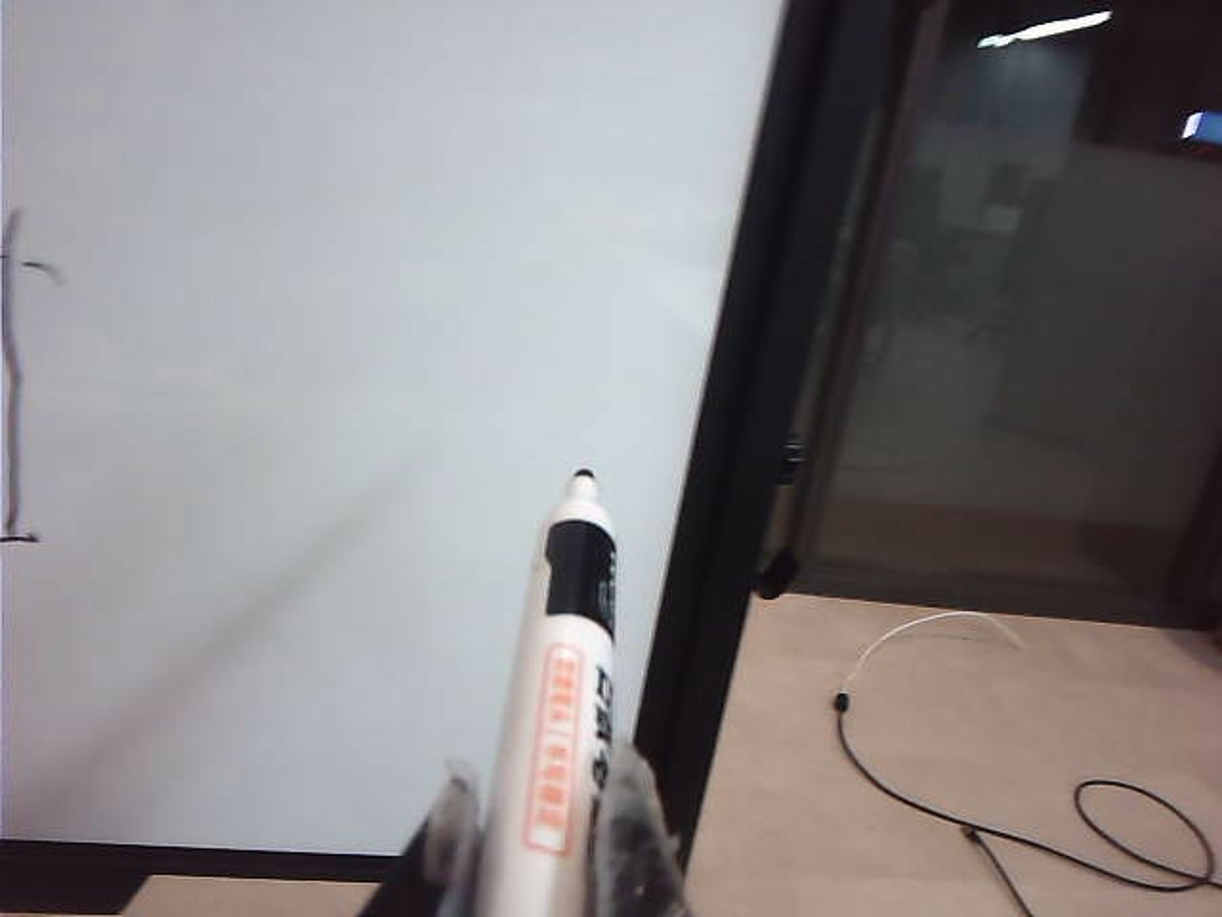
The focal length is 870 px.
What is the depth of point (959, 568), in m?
2.329
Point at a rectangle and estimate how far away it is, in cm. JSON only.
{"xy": [10, 383], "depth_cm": 32.8}
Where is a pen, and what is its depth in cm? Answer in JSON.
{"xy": [558, 709], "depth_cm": 9.6}
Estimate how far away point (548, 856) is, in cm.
8.3
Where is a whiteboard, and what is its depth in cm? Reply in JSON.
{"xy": [346, 383], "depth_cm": 34.0}
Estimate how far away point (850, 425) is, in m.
2.157
